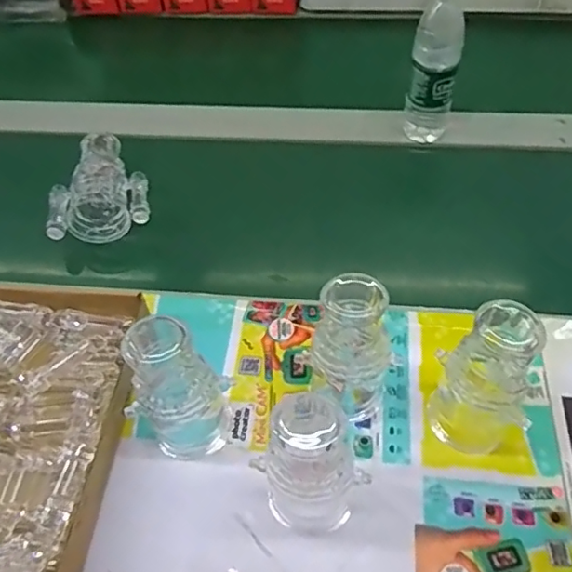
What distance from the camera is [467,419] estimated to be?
0.557 meters

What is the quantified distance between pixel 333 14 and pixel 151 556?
3.289 feet

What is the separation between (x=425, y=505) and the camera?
0.524m

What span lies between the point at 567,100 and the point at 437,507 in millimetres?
1002

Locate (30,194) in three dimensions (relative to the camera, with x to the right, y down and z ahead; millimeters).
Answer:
(-526, -187, 1170)

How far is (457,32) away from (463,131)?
0.507ft

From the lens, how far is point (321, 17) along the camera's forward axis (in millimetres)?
1116

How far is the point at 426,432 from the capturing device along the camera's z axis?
0.570m

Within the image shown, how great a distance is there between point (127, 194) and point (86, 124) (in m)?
0.280

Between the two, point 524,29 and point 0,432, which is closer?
point 0,432

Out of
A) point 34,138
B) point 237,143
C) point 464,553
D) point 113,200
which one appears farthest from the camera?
point 34,138

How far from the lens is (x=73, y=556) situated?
0.481 meters

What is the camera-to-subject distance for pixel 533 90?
3.902 ft

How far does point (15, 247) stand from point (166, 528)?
0.927 m

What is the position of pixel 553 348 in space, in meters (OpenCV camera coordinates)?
(0.293, 0.068, 0.612)

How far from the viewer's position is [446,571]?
0.491m

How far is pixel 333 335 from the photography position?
49.7 cm

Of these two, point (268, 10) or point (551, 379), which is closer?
point (551, 379)

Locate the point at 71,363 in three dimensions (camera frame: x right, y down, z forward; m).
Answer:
(-0.229, 0.082, 0.603)

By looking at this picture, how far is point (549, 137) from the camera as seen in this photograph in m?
0.841

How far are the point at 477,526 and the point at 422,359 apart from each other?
0.589 ft

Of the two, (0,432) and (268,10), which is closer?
(0,432)

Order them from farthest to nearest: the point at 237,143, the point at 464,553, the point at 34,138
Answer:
the point at 34,138
the point at 237,143
the point at 464,553
